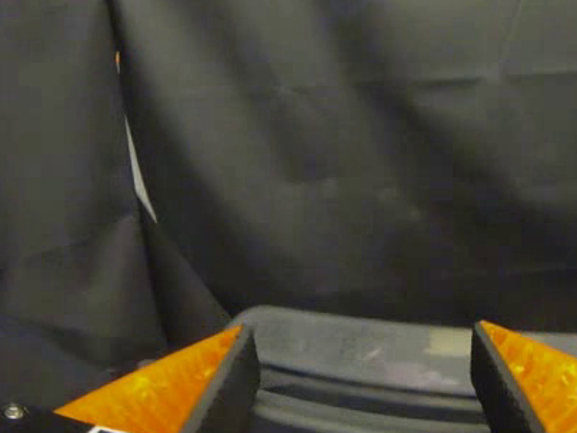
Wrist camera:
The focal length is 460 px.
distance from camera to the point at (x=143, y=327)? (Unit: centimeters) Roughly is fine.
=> Looks like 72 centimeters.
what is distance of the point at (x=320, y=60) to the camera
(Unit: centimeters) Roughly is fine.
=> Depth: 64 centimeters.
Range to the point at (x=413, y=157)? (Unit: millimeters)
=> 688 millimeters.
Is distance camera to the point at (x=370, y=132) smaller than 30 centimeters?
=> no
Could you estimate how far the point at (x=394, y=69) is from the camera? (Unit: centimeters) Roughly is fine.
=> Depth: 62 centimeters.
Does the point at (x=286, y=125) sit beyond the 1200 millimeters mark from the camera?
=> no
